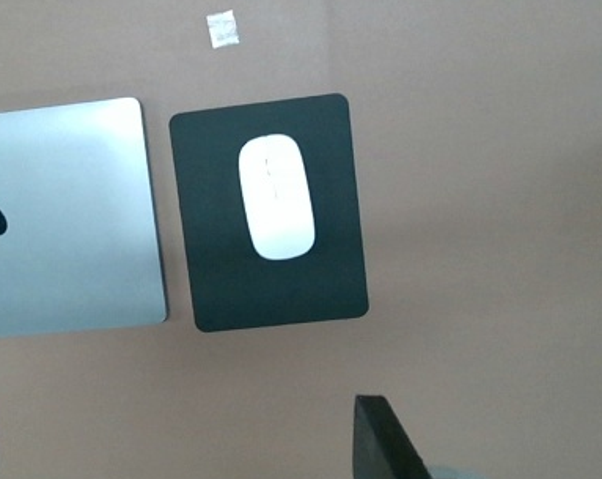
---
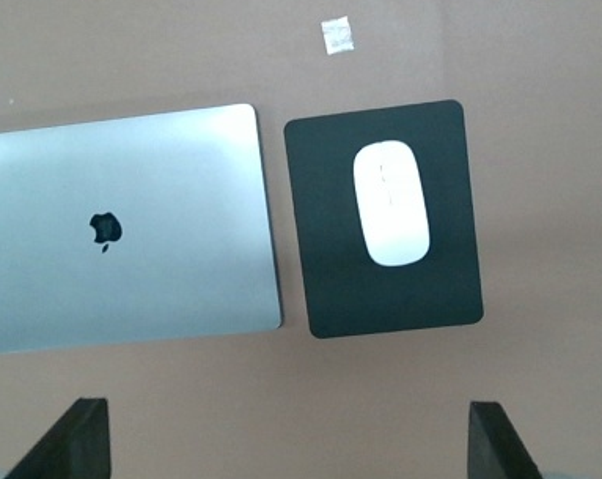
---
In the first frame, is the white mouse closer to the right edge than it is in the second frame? no
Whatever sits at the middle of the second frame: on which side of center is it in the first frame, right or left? left
